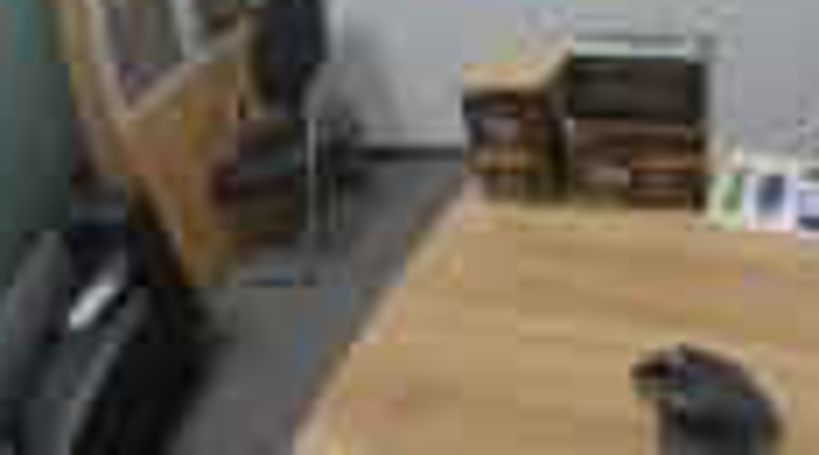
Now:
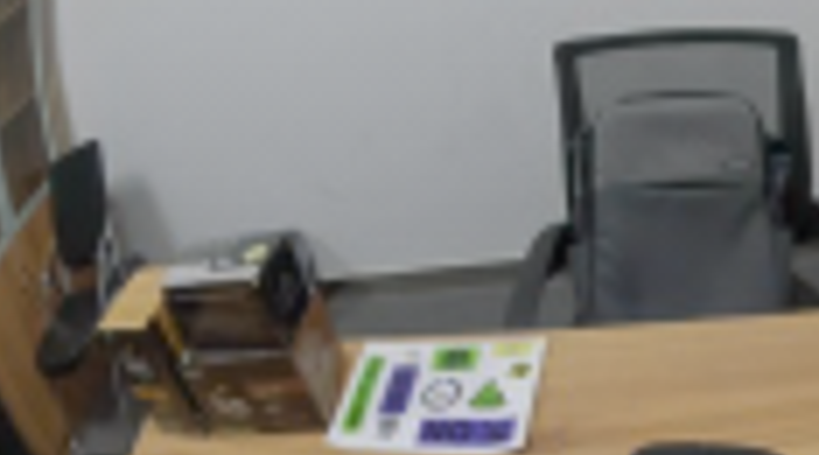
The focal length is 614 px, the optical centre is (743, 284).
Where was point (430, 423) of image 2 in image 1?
[807, 216]
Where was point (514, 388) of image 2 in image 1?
out of view
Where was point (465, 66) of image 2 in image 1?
out of view
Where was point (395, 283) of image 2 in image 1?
hidden
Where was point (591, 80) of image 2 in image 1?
out of view
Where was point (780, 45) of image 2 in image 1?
out of view
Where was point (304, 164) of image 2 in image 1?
[558, 34]
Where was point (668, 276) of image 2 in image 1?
out of view
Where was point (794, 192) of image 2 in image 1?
out of view
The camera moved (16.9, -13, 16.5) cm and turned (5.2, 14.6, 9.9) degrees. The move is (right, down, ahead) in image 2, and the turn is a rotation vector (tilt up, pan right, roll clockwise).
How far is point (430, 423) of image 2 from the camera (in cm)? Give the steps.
Same point in image 1: (807, 216)
Lens distortion: too large to triangulate
Depth ≈ 47.6 cm
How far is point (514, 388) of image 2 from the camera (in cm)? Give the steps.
Same point in image 1: out of view, so can't triangulate
Depth ≈ 51.5 cm
